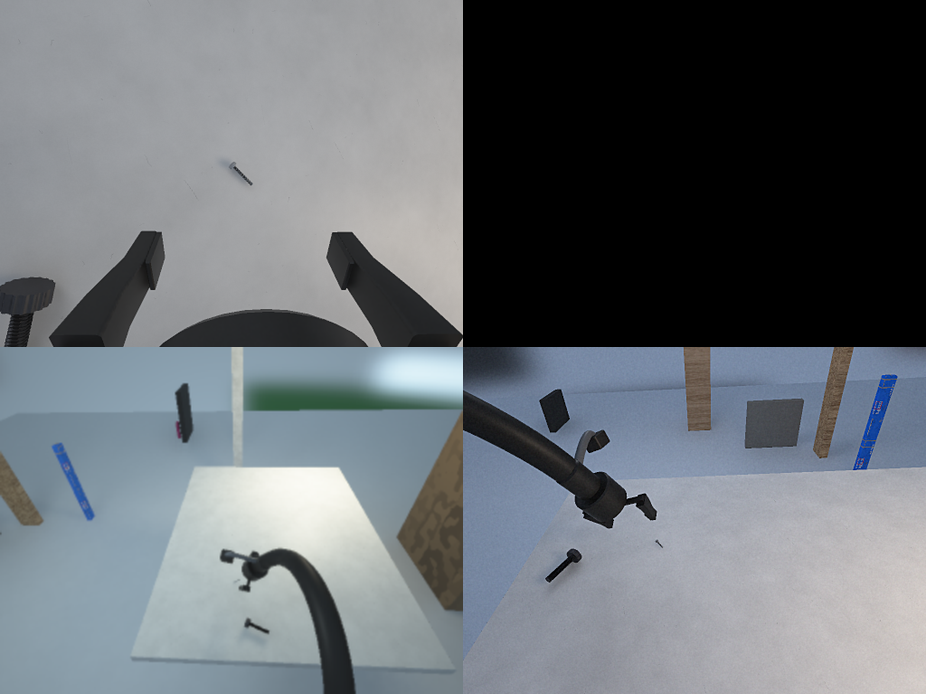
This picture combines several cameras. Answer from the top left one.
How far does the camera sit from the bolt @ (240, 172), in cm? Its depth is about 22.2 cm.
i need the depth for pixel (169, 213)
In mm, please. 206 mm.
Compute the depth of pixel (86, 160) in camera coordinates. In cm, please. The camera is 18.6 cm from pixel (86, 160).
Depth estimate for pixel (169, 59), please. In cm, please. Somewhere near 20.6 cm.
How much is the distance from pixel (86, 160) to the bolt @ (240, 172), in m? ~0.121 m
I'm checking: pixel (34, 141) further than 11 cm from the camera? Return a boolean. true
